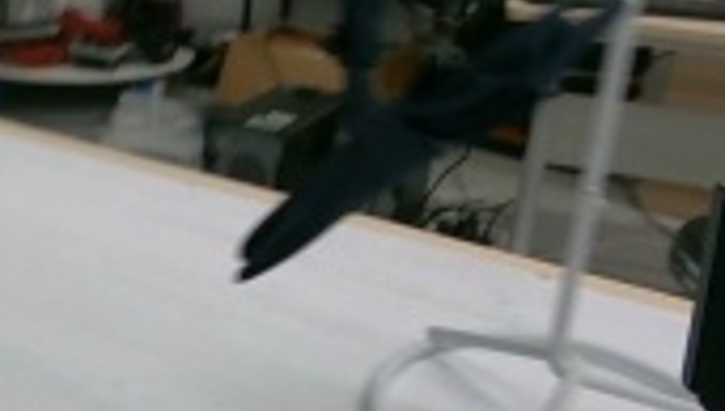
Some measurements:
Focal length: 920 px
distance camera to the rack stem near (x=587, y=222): 12.1 in
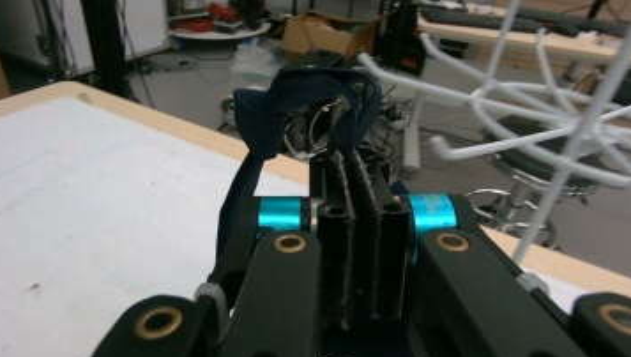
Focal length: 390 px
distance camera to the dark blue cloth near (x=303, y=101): 4.2 in
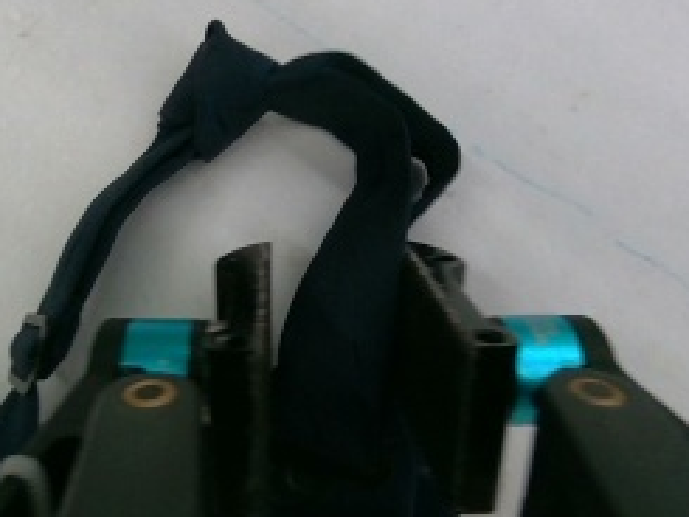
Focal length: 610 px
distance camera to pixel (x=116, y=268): 4.7 in
